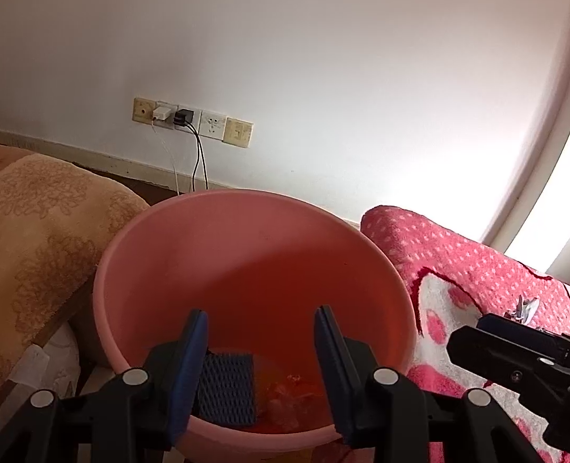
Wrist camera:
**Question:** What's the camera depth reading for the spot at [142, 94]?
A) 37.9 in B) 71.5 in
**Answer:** A) 37.9 in

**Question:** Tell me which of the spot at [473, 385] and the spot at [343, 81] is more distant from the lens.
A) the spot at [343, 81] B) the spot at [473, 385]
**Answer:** A) the spot at [343, 81]

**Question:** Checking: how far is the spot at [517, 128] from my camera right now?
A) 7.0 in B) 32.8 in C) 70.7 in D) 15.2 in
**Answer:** B) 32.8 in

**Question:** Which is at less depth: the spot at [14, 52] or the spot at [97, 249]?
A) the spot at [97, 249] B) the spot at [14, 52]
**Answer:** A) the spot at [97, 249]

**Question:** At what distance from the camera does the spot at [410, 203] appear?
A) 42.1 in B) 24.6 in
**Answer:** A) 42.1 in

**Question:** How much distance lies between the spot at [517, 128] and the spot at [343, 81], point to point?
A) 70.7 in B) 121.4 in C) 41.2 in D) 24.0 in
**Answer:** D) 24.0 in

